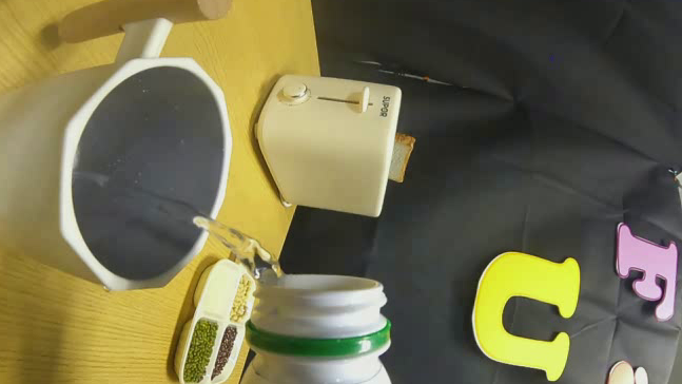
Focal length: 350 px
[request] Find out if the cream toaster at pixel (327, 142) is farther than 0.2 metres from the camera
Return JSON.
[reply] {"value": true}
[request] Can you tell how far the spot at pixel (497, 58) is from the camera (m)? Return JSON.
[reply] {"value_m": 0.799}
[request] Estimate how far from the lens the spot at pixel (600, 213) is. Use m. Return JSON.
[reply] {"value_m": 0.766}
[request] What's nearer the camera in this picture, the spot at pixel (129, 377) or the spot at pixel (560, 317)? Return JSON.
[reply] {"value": "spot at pixel (129, 377)"}
